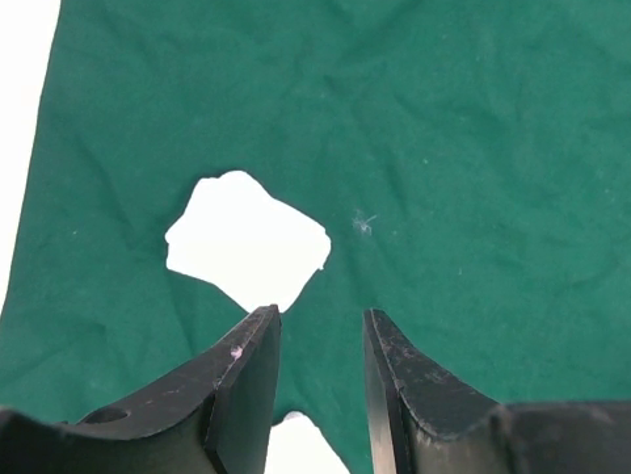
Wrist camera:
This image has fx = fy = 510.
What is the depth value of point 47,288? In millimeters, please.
Around 244 mm
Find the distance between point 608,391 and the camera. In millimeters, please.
Around 331 mm
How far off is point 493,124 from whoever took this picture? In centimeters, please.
Around 27.3 cm
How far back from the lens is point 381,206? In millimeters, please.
Around 270 mm
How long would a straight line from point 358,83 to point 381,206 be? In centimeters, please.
Around 6.3 cm
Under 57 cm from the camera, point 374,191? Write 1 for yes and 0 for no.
1
